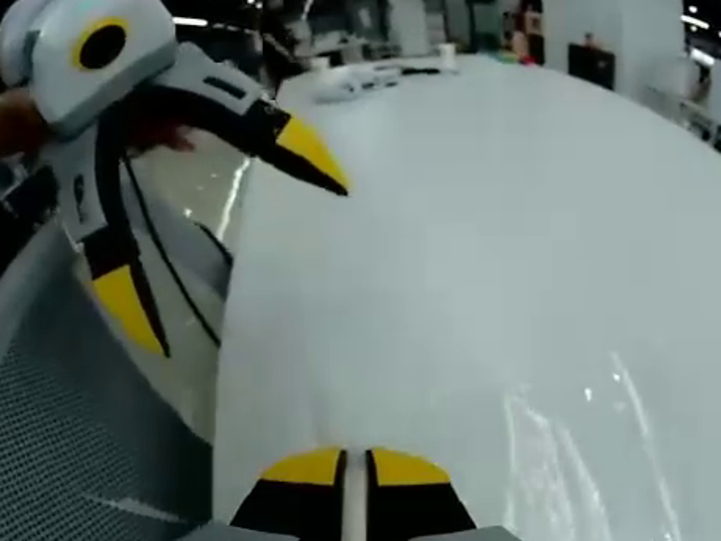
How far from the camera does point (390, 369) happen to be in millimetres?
208

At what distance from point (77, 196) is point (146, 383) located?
0.445 feet

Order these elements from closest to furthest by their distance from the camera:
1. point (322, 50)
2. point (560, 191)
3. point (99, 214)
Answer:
1. point (99, 214)
2. point (560, 191)
3. point (322, 50)

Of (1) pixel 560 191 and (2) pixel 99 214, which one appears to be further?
(1) pixel 560 191

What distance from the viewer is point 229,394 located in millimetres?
206

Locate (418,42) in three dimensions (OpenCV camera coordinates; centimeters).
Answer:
(97.5, -378.3, 448.3)

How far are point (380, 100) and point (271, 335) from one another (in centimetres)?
68.4

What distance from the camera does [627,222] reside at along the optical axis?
285 millimetres

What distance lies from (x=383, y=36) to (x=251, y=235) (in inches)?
220.93

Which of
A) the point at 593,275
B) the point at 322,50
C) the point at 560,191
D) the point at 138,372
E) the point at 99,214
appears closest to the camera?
the point at 99,214

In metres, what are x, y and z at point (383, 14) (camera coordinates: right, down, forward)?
(0.412, -4.188, 4.205)

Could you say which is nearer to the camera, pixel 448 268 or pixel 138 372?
pixel 138 372

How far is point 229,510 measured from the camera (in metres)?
0.144

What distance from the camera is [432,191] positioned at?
367mm

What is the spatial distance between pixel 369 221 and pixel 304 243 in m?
0.070

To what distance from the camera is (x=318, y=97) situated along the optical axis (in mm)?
791

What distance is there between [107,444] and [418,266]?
26.5cm

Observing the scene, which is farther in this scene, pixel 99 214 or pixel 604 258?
pixel 604 258

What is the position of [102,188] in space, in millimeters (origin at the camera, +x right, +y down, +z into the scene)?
(-128, -44, 125)

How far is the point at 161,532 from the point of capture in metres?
0.118

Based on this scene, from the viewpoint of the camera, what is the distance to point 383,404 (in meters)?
0.190

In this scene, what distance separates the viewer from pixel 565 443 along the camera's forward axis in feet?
0.485

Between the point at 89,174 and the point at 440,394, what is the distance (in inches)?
9.19
